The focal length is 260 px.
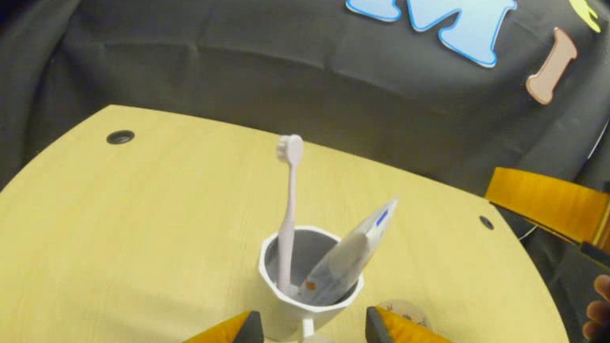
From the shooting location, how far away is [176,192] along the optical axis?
340 mm

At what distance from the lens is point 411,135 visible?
1.901ft

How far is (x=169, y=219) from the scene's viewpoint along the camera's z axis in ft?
0.964

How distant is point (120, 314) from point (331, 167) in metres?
0.474

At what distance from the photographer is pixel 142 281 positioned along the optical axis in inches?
8.14

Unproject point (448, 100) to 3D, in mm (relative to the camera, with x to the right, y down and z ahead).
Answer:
(338, -205, 521)

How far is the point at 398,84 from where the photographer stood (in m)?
0.515

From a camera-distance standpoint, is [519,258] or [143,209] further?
[519,258]

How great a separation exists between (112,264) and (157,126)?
1.265 feet

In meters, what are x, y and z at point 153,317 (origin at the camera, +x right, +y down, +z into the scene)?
(-0.152, 0.154, 0.176)

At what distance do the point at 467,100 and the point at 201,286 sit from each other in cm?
67.8

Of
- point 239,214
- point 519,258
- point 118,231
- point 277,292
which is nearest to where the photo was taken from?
point 277,292

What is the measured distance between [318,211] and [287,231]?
0.227m

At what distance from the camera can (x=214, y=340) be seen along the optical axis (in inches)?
3.50

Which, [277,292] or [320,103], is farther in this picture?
[320,103]

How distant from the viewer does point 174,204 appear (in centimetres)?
32.0

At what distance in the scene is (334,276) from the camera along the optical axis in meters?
0.157

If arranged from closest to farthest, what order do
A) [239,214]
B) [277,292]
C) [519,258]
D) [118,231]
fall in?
[277,292]
[118,231]
[239,214]
[519,258]

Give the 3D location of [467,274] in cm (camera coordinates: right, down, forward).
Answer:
(29.7, 20.1, 35.8)

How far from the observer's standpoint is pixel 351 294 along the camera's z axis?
16.5 cm

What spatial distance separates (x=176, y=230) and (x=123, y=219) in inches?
3.14

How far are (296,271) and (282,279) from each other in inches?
1.82

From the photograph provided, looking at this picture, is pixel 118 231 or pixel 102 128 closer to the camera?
pixel 118 231
